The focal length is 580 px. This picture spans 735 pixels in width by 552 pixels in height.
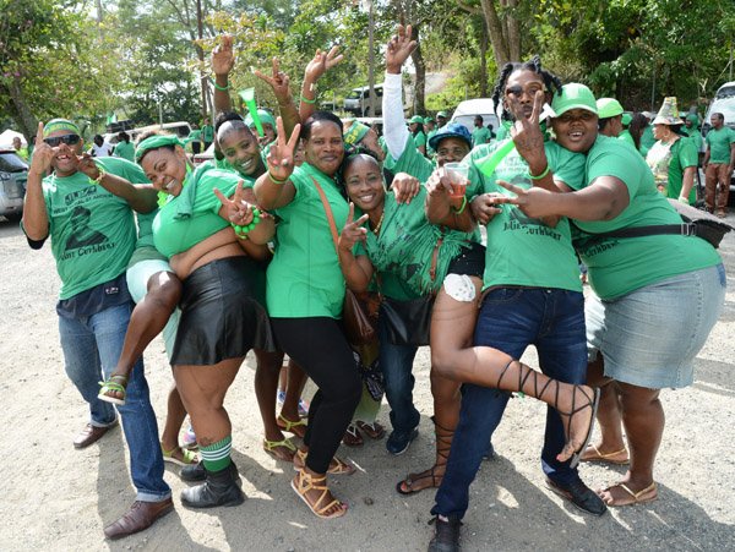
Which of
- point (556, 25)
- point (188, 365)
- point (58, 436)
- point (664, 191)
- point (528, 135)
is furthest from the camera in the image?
point (556, 25)

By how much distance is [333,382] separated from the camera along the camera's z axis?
2.69 m

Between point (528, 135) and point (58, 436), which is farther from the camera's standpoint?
point (58, 436)

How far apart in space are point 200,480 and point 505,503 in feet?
5.55

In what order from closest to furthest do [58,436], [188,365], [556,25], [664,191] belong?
1. [188,365]
2. [58,436]
3. [664,191]
4. [556,25]

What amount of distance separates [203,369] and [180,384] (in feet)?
0.56

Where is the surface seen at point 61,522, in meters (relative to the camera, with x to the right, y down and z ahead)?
(-1.56, 1.26, 2.95)

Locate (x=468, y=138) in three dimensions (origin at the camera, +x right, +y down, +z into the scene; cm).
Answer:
(59, -80, 337)

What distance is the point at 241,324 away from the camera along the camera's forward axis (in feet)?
9.03

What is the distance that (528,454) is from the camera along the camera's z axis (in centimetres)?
337

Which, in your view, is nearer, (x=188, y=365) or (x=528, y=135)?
(x=528, y=135)

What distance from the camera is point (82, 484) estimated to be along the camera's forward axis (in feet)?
10.7

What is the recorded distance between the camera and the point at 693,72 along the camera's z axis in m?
18.3

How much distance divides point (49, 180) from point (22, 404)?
1.96 meters

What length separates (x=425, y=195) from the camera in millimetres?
2701

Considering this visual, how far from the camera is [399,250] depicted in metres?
2.76

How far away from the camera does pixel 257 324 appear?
2.82m

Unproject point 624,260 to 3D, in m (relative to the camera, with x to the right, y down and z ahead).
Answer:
(1.17, -0.07, 2.62)

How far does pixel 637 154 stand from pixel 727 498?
6.03 ft

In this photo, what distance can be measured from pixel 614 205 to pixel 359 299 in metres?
1.36

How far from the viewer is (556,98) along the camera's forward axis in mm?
2506

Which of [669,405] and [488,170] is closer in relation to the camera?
[488,170]

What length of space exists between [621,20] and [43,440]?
20091 millimetres
